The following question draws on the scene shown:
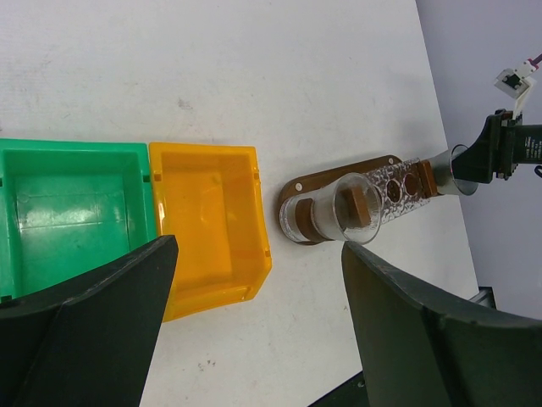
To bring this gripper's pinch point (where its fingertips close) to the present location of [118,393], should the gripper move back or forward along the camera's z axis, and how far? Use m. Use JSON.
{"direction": "back", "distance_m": 0.053}

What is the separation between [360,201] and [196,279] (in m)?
0.22

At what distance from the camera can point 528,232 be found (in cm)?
70.3

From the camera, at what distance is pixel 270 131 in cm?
49.4

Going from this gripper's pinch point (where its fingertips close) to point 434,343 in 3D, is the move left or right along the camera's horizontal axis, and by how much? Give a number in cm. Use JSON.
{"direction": "right", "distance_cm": 3.7}

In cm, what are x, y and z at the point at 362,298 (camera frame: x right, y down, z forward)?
(3.2, 3.2, 11.4)

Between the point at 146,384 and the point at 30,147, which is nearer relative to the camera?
the point at 30,147

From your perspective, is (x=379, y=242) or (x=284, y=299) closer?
(x=284, y=299)

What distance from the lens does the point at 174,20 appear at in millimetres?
431

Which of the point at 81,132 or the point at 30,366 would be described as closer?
the point at 30,366

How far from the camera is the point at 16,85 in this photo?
33.0 cm

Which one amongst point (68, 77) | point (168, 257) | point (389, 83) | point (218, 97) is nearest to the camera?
point (168, 257)

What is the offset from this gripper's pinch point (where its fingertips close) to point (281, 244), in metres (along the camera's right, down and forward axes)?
(0.023, 0.036, 0.330)

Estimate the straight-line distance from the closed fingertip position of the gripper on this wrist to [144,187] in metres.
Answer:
0.20

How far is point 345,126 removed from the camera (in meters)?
0.58

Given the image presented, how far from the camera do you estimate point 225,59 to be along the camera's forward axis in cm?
46.6

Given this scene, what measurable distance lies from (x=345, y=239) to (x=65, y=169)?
29.5 centimetres

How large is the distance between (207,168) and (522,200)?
2.245 ft

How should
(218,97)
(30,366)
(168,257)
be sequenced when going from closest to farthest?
(30,366) < (168,257) < (218,97)

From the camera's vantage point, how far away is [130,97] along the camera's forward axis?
0.39 meters

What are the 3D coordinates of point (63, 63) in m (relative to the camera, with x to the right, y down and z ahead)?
(-0.222, -0.155, 0.355)

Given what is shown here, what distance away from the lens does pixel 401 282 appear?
3.70 inches

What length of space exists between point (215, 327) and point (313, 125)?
341 millimetres

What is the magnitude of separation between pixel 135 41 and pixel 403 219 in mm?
533

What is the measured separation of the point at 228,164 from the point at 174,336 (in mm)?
208

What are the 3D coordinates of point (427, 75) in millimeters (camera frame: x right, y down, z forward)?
(360, -299, 752)

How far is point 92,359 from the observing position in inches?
3.22
